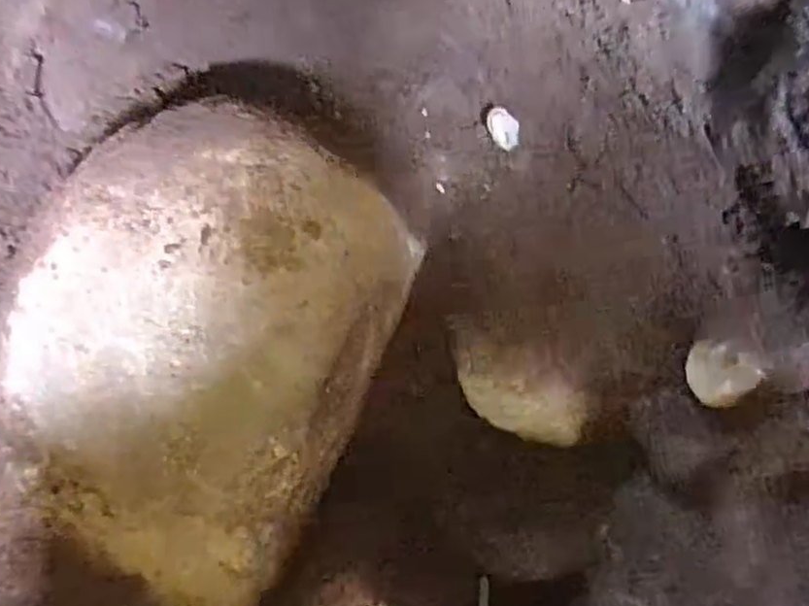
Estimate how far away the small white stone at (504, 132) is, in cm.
50.5
